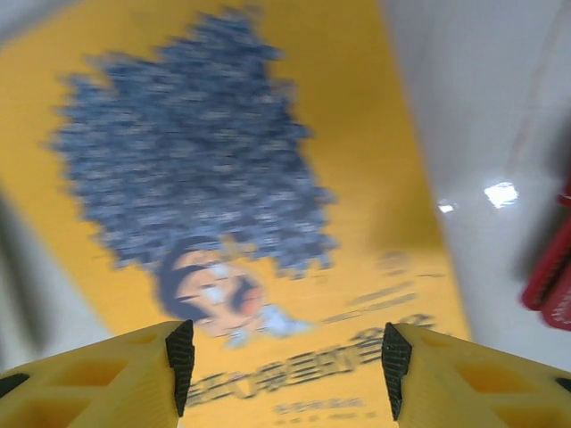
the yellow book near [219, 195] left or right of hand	left
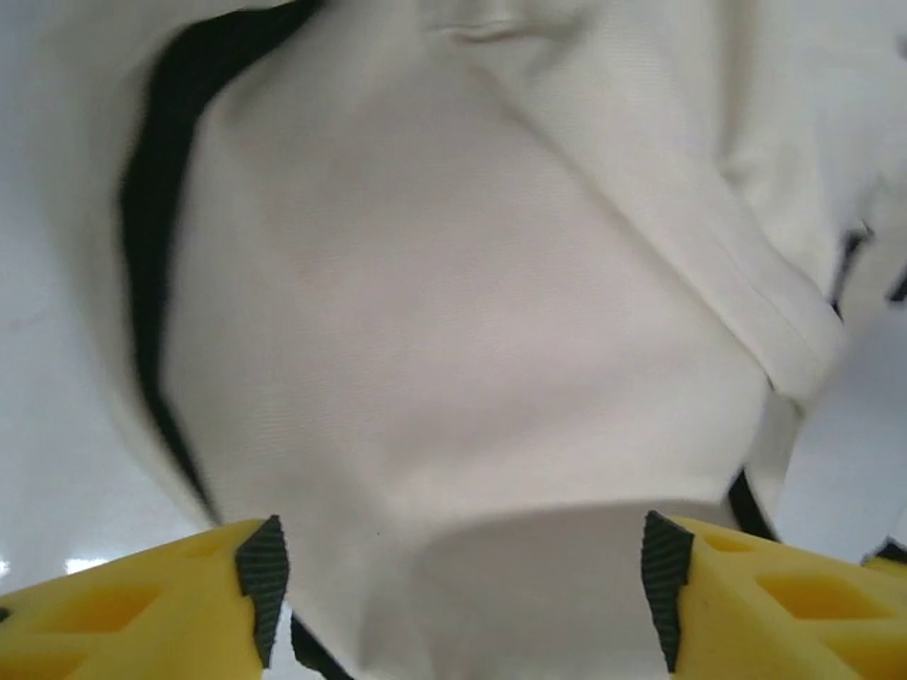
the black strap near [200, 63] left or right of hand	left
